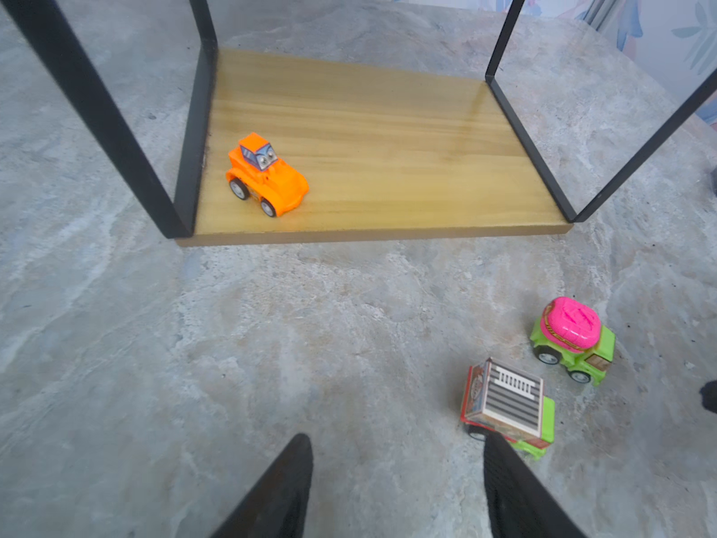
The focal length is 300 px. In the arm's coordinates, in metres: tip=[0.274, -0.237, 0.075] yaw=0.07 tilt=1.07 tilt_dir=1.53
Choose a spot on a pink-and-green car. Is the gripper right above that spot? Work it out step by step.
Pink-and-green car: pixel (570, 337)
Going straight down, the gripper lands at: (369, 465)
Gap right in the picture ≈ 0.109 m
Gap up in the picture ≈ 0.057 m
Picture right, in the arm's axes = (cos(yaw), sin(yaw)) = (cos(0.07), sin(0.07)) = (0.998, 0.070)
Picture up, in the arm's axes = (-sin(yaw), cos(yaw)) = (-0.070, 0.998)
Move = gap right × picture right + gap up × picture up = 0.109 × (0.998, 0.070) + 0.057 × (-0.070, 0.998) = (0.105, 0.065) m
New position = tip + move = (0.274, -0.237) + (0.105, 0.065) = (0.379, -0.172) m
Length of the move = √(0.105² + 0.065²) = 0.123 m
Lined up (within 0.02 m)? 0.123 ≥ 0.02, so no
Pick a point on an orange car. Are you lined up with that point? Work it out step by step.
Orange car: pixel (259, 176)
Going straight down, the gripper lands at: (369, 465)
Gap right in the picture ≈ -0.076 m
Gap up in the picture ≈ 0.136 m
Picture right, in the arm's axes = (cos(yaw), sin(yaw)) = (cos(0.07), sin(0.07)) = (0.998, 0.070)
Picture up, in the arm's axes = (-sin(yaw), cos(yaw)) = (-0.070, 0.998)
Move = gap right × picture right + gap up × picture up = -0.076 × (0.998, 0.070) + 0.136 × (-0.070, 0.998) = (-0.085, 0.130) m
New position = tip + move = (0.274, -0.237) + (-0.085, 0.130) = (0.189, -0.107) m
Length of the move = √((-0.085)² + 0.130²) = 0.155 m
Lined up (within 0.02 m)? 0.155 ≥ 0.02, so no
